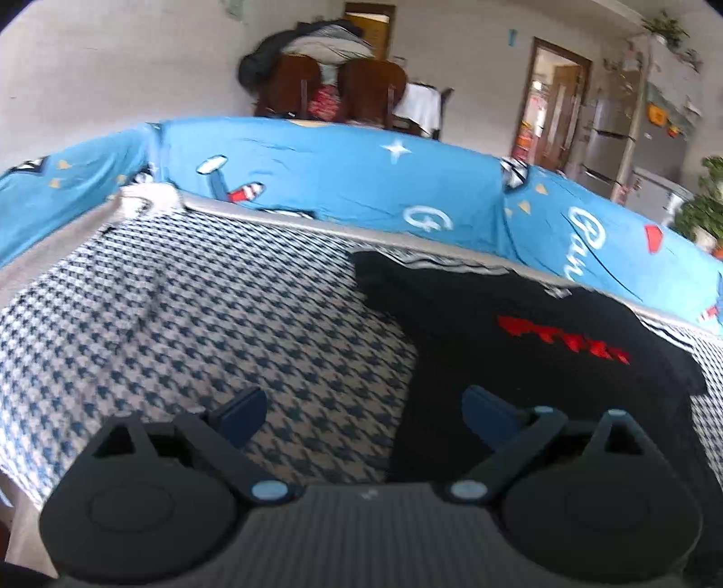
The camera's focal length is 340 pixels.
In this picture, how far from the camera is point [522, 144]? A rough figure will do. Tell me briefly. Roughly 377 centimetres from the viewpoint.
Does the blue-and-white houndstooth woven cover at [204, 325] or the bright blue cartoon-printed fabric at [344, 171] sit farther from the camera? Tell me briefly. Looks like the bright blue cartoon-printed fabric.
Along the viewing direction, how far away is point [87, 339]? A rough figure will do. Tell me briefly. Depth: 27 centimetres.
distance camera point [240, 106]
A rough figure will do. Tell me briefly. Its depth is about 149 centimetres.
